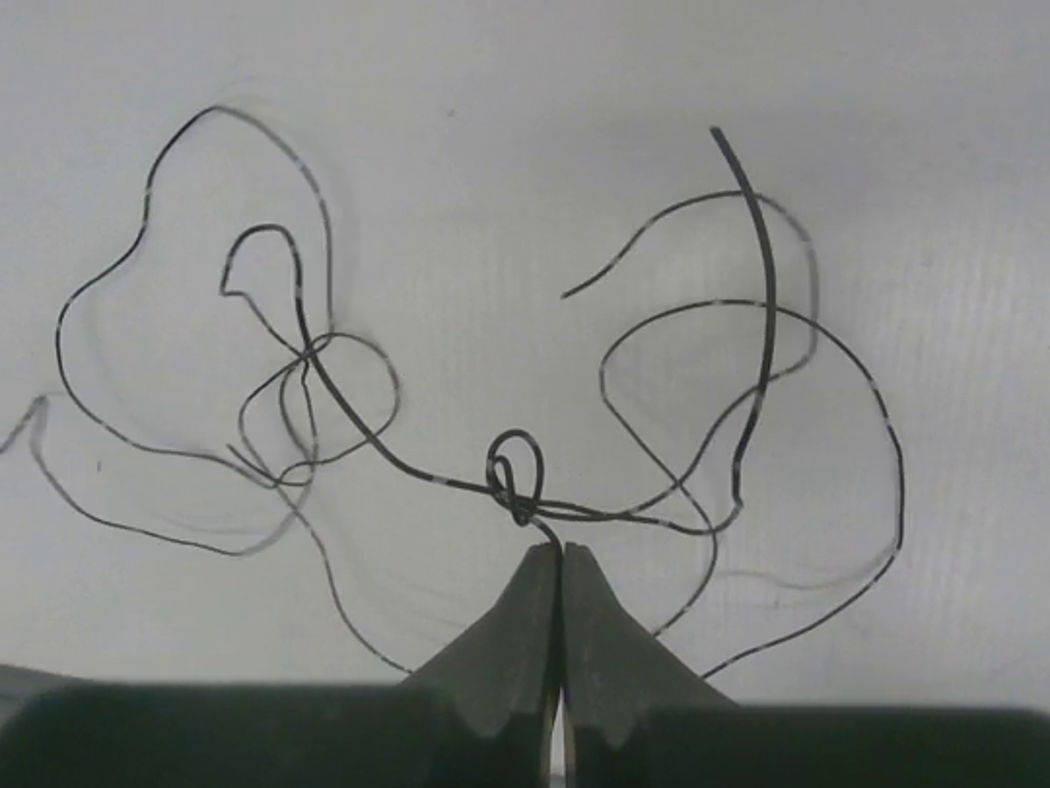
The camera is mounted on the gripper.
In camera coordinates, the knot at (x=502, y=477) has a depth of 314 mm.
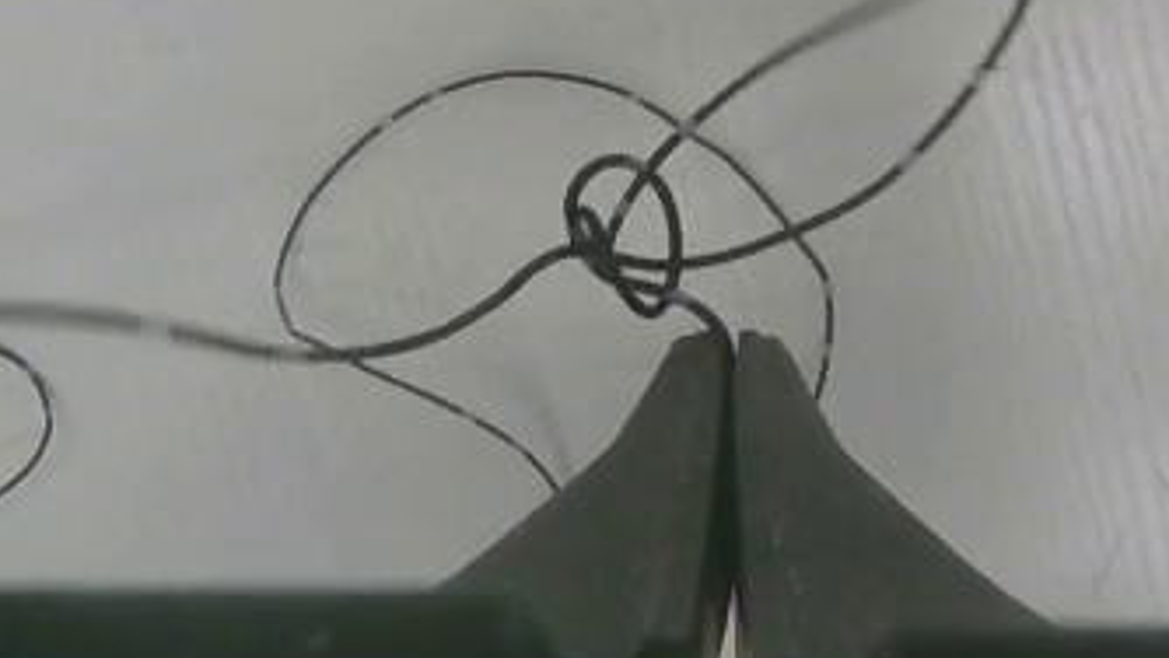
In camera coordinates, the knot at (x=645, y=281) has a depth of 323 mm.
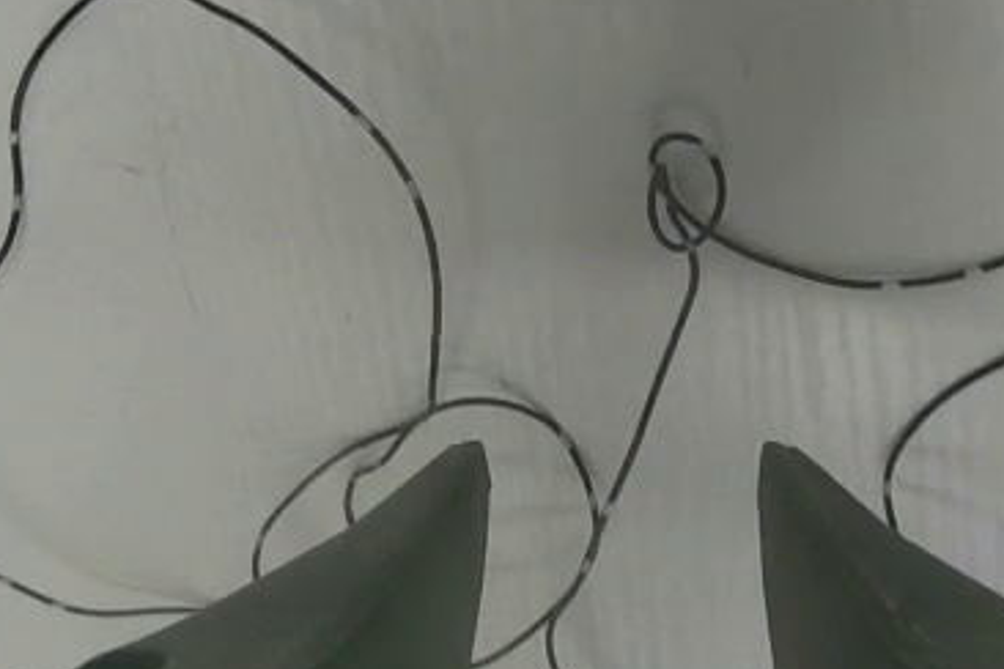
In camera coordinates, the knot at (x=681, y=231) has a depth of 187 mm.
